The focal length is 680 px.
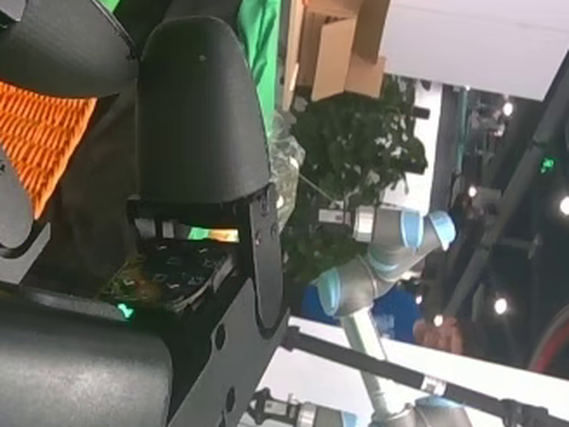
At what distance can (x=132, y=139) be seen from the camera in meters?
1.194

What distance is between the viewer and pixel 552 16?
9.316 feet

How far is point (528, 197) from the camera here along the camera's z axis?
6.219 metres

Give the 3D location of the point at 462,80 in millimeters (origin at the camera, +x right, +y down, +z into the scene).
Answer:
(785, -600, 3149)

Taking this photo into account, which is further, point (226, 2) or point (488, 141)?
point (488, 141)

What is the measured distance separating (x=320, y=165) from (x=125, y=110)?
13.626 ft

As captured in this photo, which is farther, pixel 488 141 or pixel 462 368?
pixel 488 141

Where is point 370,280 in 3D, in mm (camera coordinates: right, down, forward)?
(211, 168, 1774)

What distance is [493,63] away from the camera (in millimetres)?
3051

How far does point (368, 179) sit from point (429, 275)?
1381 mm

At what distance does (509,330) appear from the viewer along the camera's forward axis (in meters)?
6.261

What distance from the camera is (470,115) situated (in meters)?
6.261

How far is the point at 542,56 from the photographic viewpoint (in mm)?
3004

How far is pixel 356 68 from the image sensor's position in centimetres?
282.5

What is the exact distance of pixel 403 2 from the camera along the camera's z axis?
2.844m

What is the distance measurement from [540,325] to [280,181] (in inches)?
216.53

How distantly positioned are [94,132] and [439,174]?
5.350 m

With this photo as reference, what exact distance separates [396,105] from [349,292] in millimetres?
3954

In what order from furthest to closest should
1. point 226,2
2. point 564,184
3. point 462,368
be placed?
point 564,184 > point 462,368 > point 226,2

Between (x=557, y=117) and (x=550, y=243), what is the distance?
1.103 metres

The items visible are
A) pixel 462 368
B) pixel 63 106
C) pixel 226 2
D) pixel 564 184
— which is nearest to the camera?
pixel 63 106

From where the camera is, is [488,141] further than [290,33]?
Yes

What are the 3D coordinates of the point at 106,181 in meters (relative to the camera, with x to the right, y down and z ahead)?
(-0.321, -0.058, 1.189)
